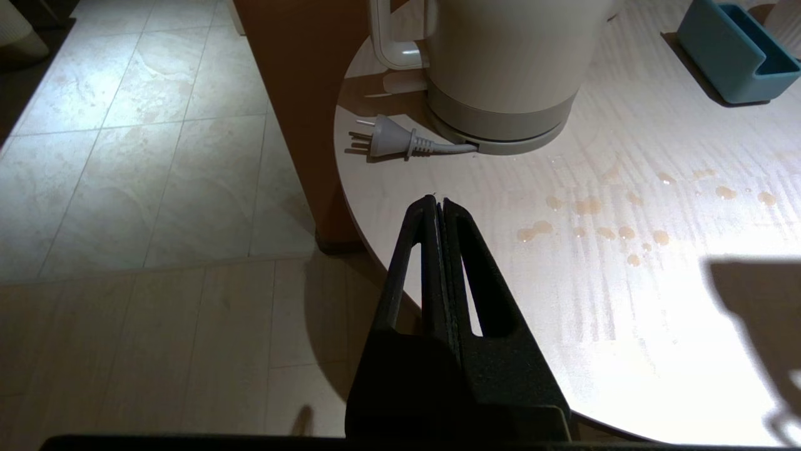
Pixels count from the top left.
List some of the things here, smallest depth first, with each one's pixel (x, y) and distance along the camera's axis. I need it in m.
beige electric kettle: [503, 76]; 0.310 m
gray kettle base: [455, 136]; 0.377 m
teal plastic container: [738, 57]; 0.379 m

